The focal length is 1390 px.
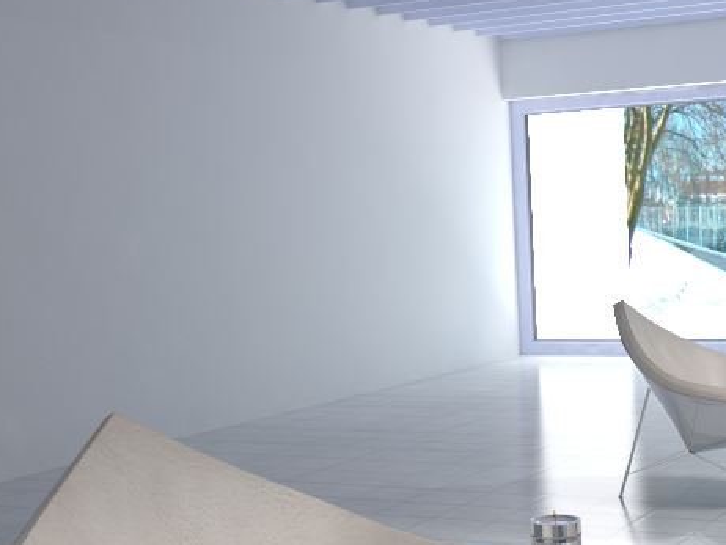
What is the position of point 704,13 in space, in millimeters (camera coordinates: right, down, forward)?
(2443, -1861, 9803)

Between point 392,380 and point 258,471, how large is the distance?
307 centimetres

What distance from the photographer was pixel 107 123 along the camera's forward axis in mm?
7098

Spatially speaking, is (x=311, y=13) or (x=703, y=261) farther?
(x=703, y=261)

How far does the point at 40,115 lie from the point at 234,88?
1.49 meters

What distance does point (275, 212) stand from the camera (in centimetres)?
825

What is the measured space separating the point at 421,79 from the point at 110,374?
11.9ft

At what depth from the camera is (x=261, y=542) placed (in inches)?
104

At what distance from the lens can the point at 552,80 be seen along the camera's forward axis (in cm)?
1051

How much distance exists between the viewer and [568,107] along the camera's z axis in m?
10.6

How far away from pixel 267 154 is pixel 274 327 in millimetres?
1005

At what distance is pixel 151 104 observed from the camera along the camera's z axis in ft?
24.2

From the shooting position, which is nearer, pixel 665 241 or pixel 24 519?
pixel 24 519

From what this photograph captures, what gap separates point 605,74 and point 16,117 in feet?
16.6

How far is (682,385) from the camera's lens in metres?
4.70

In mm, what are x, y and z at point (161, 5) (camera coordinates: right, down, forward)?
(-1045, -1395, 7451)

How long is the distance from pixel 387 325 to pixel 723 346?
2.60 metres

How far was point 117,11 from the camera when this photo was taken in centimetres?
717

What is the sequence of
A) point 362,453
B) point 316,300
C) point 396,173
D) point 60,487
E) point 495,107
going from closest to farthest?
point 60,487, point 362,453, point 316,300, point 396,173, point 495,107

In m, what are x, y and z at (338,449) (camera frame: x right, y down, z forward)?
(-0.11, 0.86, 6.79)

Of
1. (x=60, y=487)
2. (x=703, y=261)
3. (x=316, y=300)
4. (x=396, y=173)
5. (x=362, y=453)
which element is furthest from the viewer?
(x=703, y=261)

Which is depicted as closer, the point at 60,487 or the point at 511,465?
the point at 60,487

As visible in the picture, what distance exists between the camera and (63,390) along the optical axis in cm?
681
